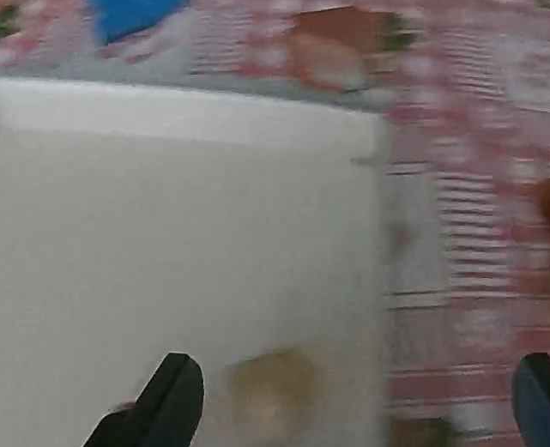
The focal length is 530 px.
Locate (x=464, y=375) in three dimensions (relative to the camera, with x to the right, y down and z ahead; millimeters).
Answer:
(71, 58, 185)

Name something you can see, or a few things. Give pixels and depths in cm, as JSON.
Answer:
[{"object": "white tray", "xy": [44, 199], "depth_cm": 22.5}, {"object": "pink tablecloth", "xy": [498, 87], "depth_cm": 27.4}]

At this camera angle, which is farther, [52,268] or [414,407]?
[52,268]

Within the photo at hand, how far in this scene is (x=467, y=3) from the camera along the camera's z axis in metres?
0.321

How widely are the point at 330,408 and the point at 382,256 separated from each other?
2.25 inches

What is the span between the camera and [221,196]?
0.743 ft

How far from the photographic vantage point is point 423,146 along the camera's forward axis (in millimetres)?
247

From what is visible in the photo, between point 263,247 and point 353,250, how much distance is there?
0.036 m

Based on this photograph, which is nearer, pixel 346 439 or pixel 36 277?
pixel 346 439

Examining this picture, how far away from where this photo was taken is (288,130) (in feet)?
0.759

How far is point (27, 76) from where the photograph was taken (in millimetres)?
228

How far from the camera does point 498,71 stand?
11.10 inches

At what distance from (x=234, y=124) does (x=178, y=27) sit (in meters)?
0.103

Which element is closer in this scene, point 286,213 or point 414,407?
point 414,407

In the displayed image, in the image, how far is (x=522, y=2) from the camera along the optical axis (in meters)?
0.329

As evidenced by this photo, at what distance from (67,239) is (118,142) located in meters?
0.055

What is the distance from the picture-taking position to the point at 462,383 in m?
0.183

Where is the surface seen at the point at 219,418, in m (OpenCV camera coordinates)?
(-0.021, 0.067, 0.175)
